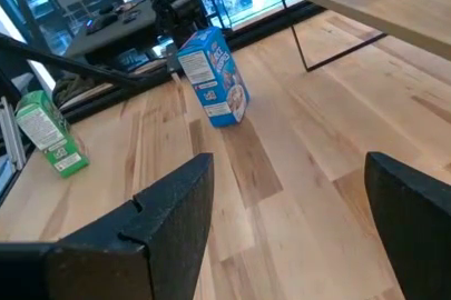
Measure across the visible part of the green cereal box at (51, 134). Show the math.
Actual size ≈ 13.6 cm
Endpoints: (22, 97), (79, 169)
Size in pixels = √((79 - 22)² + (169 - 97)²) = 92 px
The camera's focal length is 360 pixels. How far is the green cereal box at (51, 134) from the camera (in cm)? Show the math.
Distance = focal length × actual size / size in pixels = 360 × 13.6 / 92 = 53.2 cm
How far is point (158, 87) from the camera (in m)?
0.754
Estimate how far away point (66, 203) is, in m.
0.496
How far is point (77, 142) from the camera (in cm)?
56.8
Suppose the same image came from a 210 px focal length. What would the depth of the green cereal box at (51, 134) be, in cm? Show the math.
Distance = focal length × actual size / size in pixels = 210 × 13.6 / 92 = 31.0 cm
